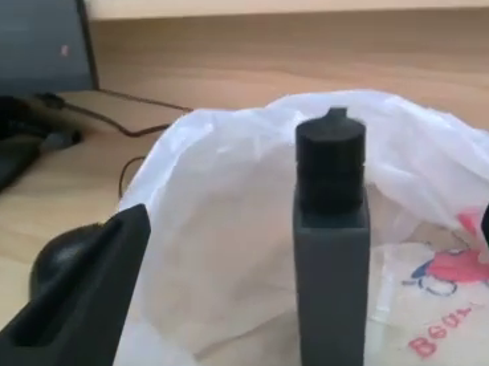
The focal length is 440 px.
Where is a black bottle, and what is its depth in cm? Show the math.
Position in the image: (331, 232)
Edge pixels: (294, 246), (369, 246)
Size in pixels = 369 - 294 = 75 px
Real size: about 3.2 cm
Distance = focal length * real size / size in pixels = 440 * 3.2 / 75 = 18.8 cm
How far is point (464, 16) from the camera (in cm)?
40.3
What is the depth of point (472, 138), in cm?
30.8
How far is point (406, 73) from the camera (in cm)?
44.7
